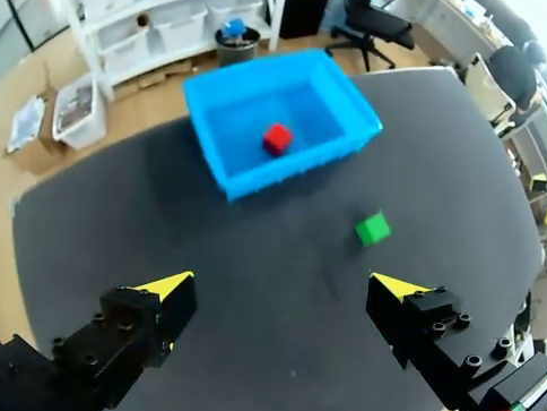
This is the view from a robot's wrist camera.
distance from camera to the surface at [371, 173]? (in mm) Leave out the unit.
346

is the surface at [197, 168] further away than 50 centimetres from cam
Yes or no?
no

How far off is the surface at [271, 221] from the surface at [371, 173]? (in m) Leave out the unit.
0.173

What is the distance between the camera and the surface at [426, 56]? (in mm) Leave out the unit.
1639

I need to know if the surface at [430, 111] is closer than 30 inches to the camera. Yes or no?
yes

